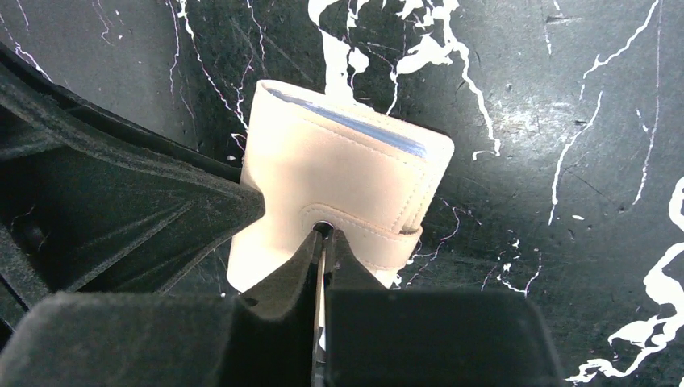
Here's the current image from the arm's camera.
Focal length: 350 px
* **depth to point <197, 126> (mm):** 157
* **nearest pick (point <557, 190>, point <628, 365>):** point <557, 190>
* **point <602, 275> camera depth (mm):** 151
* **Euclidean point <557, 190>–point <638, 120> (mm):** 34
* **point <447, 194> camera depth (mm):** 148
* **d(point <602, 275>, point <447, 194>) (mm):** 77
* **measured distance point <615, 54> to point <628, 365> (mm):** 153
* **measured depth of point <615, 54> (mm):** 111
